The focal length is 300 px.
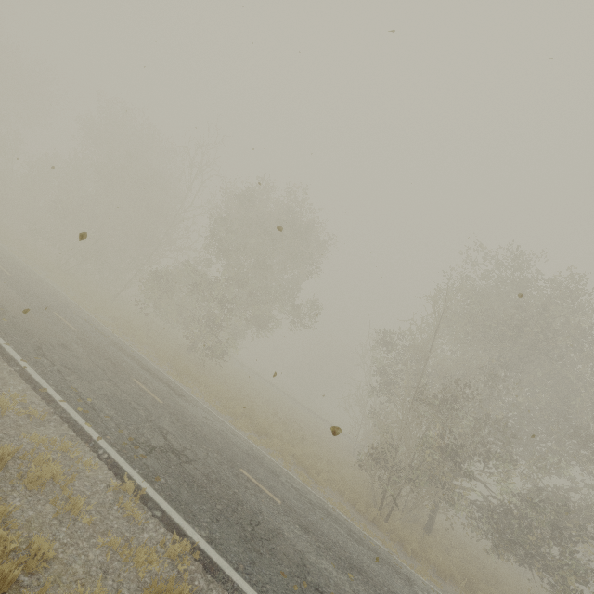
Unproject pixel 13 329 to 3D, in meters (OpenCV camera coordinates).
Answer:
(-8.24, 0.93, 8.63)

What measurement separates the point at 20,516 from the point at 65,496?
75cm

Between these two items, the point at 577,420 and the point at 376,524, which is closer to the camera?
the point at 376,524

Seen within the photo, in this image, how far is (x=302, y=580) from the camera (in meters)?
5.95

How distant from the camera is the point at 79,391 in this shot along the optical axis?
761 cm

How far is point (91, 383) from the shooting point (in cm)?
834

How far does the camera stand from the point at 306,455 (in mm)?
16891

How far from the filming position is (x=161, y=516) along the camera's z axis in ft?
17.8

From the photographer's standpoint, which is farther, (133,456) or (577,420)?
(577,420)

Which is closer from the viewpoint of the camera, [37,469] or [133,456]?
[37,469]

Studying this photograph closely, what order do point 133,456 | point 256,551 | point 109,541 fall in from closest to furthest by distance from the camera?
point 109,541
point 256,551
point 133,456

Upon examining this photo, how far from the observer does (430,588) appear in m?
9.62

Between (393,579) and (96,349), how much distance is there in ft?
39.9

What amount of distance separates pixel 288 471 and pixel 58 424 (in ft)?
28.2

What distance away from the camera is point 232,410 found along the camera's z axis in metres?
15.3

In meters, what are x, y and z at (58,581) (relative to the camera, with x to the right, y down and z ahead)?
(-2.85, 3.40, 3.55)

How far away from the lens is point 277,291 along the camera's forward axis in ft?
74.7

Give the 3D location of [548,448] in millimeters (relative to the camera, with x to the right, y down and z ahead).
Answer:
(13515, 8139, 15930)

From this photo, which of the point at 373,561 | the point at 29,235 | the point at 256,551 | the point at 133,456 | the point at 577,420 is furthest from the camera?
the point at 29,235

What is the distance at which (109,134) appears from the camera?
30656 mm
